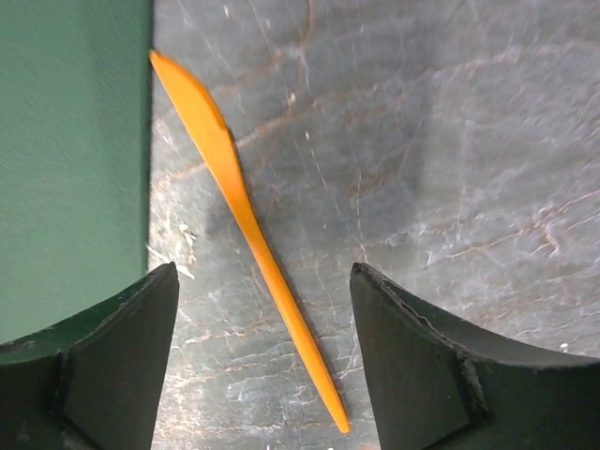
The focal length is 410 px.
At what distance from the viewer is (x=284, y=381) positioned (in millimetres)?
198

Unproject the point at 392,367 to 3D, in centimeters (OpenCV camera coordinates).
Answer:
(2.2, 3.5, 10.1)

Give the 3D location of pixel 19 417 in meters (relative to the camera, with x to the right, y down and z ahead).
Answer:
(-0.039, 0.027, 0.053)

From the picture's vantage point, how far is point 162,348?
0.402ft

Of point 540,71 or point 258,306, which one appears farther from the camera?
point 258,306

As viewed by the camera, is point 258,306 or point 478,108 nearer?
point 478,108

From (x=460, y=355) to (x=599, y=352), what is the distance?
162 millimetres

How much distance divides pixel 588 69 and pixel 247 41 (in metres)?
0.117

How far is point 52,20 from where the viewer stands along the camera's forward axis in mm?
137

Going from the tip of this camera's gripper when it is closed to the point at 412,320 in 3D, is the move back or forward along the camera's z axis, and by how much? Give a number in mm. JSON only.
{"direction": "back", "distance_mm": 56}

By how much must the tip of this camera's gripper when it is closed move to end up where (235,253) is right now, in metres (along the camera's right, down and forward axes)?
(-0.014, -0.005, 0.024)

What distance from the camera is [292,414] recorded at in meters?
0.206

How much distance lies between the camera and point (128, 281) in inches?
6.96

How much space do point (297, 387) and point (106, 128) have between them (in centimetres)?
14.7

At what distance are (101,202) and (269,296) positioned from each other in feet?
0.270

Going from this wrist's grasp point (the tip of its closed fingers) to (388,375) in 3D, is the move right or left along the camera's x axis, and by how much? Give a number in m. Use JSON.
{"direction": "right", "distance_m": 0.036}

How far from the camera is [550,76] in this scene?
0.478 feet

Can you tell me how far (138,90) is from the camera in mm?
146

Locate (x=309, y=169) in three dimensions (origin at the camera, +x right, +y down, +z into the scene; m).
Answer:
(0.003, -0.022, 0.159)

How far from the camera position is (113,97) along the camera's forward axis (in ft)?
0.483

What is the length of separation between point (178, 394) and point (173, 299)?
0.092 metres

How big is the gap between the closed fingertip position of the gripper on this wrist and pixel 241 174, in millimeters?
40

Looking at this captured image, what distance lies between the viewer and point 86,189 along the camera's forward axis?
161 millimetres

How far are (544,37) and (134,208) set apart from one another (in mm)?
162
